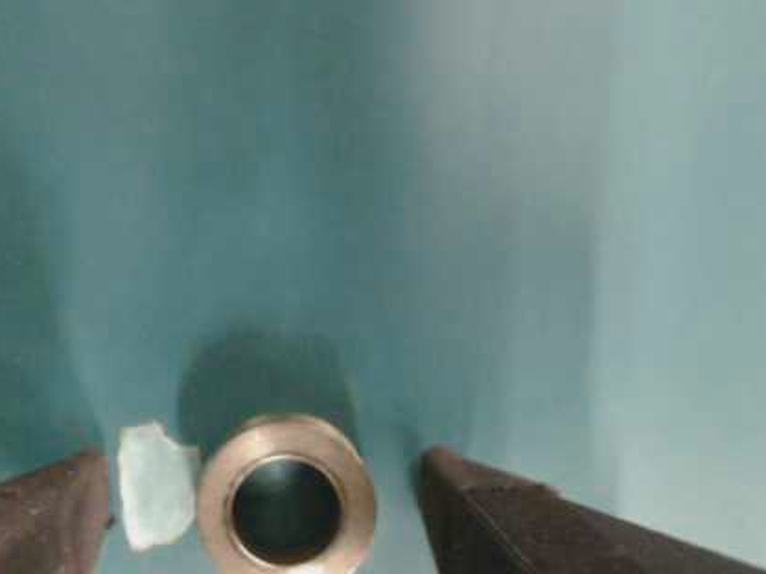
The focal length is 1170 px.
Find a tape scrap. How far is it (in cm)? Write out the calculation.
Location: (153, 484)
Edge pixels: (158, 422), (158, 545)
Apparent span = 545 - 422 = 123 px
Physical span ≈ 1.8 cm
Distance = focal length * physical span / apparent span = 1170 * 1.8 / 123 = 17.1 cm
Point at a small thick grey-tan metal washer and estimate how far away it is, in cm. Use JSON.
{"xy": [288, 510], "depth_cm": 17.1}
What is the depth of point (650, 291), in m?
0.17
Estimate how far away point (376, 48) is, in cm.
15.9
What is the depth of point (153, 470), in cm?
16.9
